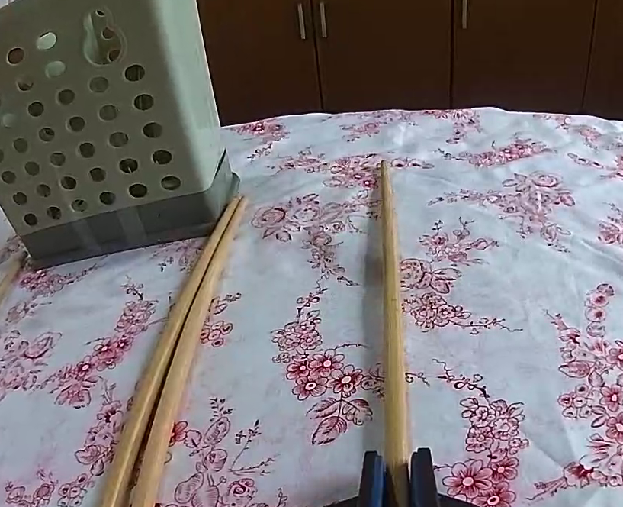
> quick q: the spot at pixel (x=188, y=419) farther from cam than the spot at pixel (x=287, y=79)? True or false?
false
> need distance the spot at pixel (x=502, y=461) to the spot at pixel (x=287, y=79)
Answer in centimeters. Use a full sentence.
The direct distance between the spot at pixel (x=502, y=461) and the spot at pixel (x=287, y=79) works out to 128.9 cm.
> camera to the spot at pixel (x=243, y=262) distance pls
Answer in centimeters. Use a full sentence.
Measured from the camera, the spot at pixel (x=243, y=262) is 20.1 cm away.
> Tell me if the spot at pixel (x=257, y=53) is farther away than the spot at pixel (x=56, y=133). True or false?
true
> Depth estimate for the spot at pixel (x=525, y=198), please. Answer in centimeters. Use a full sentence.
In this image, the depth of the spot at pixel (x=525, y=198) is roughly 21.3 cm.
> Guess how far the spot at pixel (x=502, y=461) is from the lens. Answer in centimeters. Use a full sentence.
The spot at pixel (x=502, y=461) has a depth from the camera of 11.1 cm.
> Could you work out the distance between the spot at pixel (x=188, y=419) and the spot at pixel (x=56, y=133) (centimeters)? Use a full sentence.
In the real scene, the spot at pixel (x=188, y=419) and the spot at pixel (x=56, y=133) are separated by 14.2 cm, point to point.
